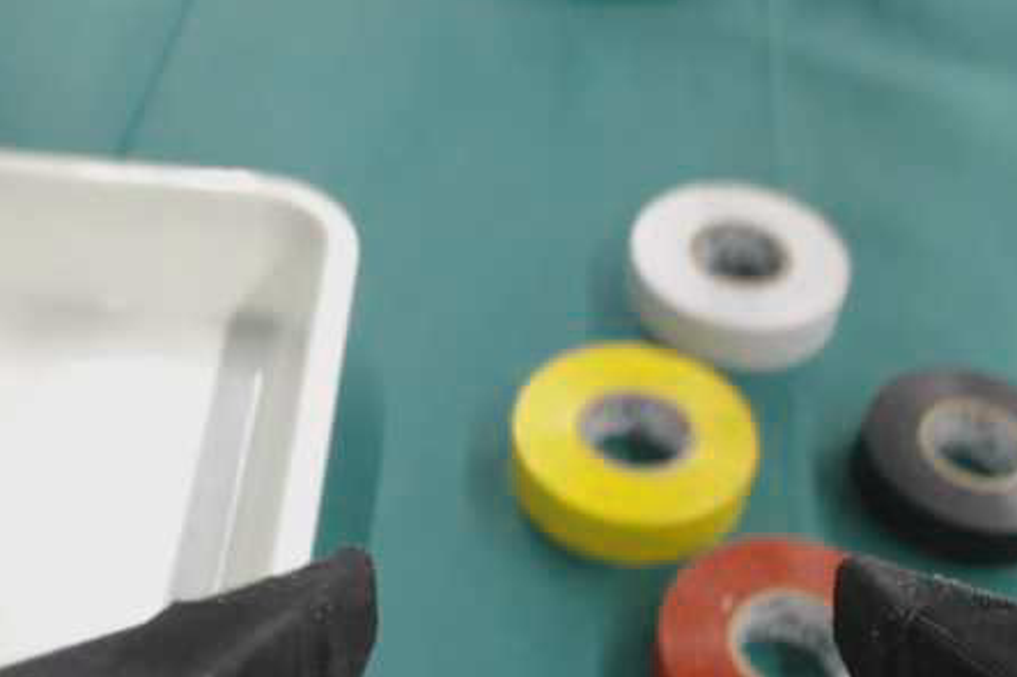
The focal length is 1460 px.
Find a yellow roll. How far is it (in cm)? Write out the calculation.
Pixel: (632, 439)
Endpoints: (513, 453), (756, 453)
Span in the image = 756 - 513 = 243 px
Physical span: about 7.2 cm
Depth = focal length * physical span / span in the image = 1460 * 7.2 / 243 = 43.3 cm
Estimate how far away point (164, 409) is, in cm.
43.5
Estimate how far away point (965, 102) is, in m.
0.62
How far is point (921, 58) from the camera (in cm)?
63.9
